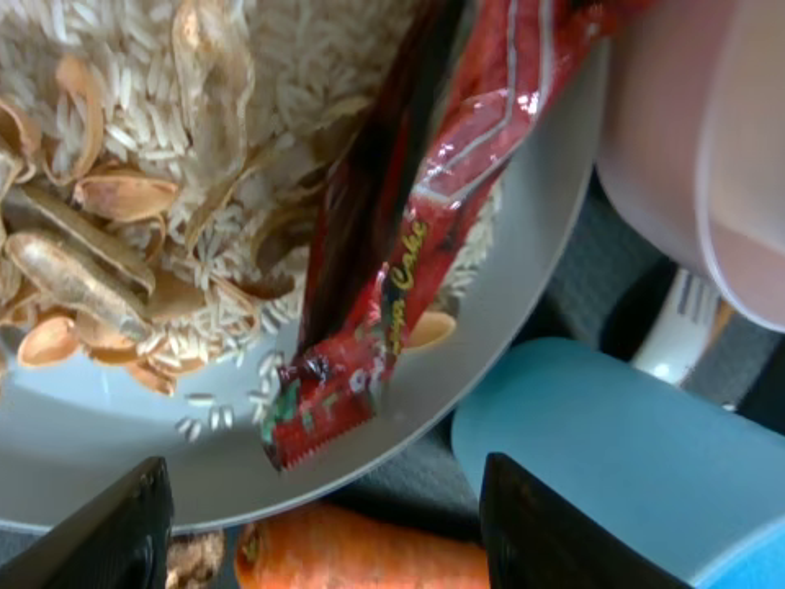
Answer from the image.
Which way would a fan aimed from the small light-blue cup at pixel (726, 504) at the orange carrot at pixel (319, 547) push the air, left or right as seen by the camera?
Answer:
left
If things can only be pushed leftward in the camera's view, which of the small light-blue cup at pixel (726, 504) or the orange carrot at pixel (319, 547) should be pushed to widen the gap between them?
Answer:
the orange carrot
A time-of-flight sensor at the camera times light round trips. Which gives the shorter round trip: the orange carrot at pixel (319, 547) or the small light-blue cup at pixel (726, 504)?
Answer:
the small light-blue cup
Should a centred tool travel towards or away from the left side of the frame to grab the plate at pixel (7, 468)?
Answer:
towards
